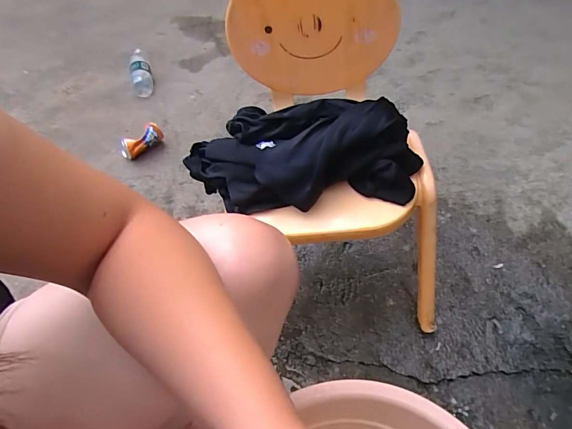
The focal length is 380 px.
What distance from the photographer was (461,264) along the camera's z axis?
0.779 metres

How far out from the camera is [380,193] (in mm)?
542

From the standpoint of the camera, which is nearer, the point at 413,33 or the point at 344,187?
the point at 344,187

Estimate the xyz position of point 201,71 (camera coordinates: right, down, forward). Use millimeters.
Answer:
(-263, -455, 1220)

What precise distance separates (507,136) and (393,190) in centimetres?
56.9

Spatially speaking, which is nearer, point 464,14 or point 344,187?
point 344,187

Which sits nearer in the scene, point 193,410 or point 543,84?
point 193,410

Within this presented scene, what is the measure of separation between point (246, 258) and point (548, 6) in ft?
4.884

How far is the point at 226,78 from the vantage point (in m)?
1.208

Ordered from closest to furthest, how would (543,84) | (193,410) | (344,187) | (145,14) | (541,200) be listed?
(193,410) < (344,187) < (541,200) < (543,84) < (145,14)

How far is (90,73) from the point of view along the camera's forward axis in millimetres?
1199

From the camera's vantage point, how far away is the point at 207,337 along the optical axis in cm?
26.1

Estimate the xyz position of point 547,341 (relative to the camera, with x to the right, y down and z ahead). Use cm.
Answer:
(46.8, 22.5, 66.3)

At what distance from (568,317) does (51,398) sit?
2.540 ft

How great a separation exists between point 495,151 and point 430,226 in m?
0.435

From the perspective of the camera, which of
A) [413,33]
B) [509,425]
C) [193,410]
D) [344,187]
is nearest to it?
[193,410]

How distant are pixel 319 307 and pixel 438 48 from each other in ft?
2.868

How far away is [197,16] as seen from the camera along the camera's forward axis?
1378mm

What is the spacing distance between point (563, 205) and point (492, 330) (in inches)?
12.60

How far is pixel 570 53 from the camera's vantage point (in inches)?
40.08

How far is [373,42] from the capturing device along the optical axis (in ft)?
1.965

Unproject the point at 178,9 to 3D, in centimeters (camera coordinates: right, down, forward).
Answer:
(-40.3, -78.3, 145.2)

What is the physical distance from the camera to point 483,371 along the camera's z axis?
67.8 cm
